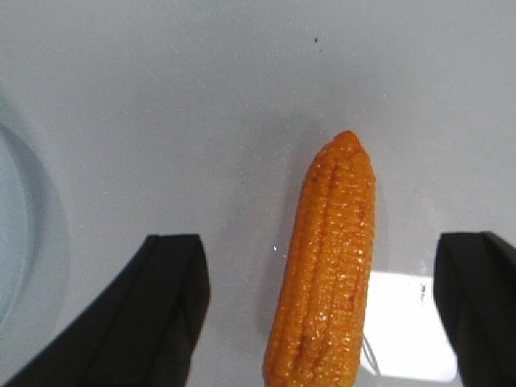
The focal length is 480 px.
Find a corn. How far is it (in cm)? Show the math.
Position in the image: (315, 342)
Endpoints: (289, 256), (369, 267)
Size in pixels = sqrt((369 - 289)^2 + (267 - 256)^2) = 81 px
True size: about 3.9 cm
Depth = focal length * true size / size in pixels = 480 * 3.9 / 81 = 23.1 cm
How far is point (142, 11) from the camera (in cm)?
27.8
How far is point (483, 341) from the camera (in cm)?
8.2
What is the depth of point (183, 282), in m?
0.094
